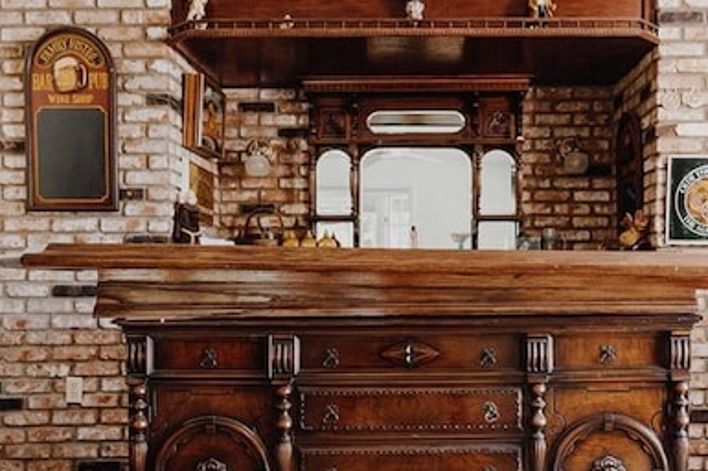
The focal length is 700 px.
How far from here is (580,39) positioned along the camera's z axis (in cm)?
346

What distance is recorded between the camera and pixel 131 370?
2.17 meters

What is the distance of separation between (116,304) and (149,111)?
65.5 inches

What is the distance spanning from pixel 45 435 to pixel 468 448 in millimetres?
2388

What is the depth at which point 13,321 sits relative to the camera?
3.58m

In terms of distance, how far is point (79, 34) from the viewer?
3622 mm

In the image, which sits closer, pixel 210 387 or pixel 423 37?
pixel 210 387

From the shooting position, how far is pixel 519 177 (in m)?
4.02

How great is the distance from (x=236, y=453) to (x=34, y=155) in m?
2.14

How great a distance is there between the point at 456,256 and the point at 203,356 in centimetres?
84

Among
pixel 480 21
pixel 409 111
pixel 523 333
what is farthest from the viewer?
pixel 409 111

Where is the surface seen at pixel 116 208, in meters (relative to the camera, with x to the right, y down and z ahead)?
(-1.15, -0.12, 3.55)

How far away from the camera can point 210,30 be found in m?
3.51

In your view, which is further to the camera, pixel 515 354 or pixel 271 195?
pixel 271 195

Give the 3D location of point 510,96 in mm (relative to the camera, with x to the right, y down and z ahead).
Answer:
(906, -797, 4035)

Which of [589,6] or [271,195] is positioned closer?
[589,6]

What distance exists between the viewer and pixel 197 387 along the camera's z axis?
2.18 meters

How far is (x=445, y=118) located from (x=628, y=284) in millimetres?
2237

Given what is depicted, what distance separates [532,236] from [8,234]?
2.78 meters

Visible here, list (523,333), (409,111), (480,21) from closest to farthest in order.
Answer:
(523,333)
(480,21)
(409,111)

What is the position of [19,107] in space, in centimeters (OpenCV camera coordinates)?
(-163, -62, 364)

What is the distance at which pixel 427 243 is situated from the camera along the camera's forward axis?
4081 millimetres

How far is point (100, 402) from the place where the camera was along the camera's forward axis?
3.53 meters
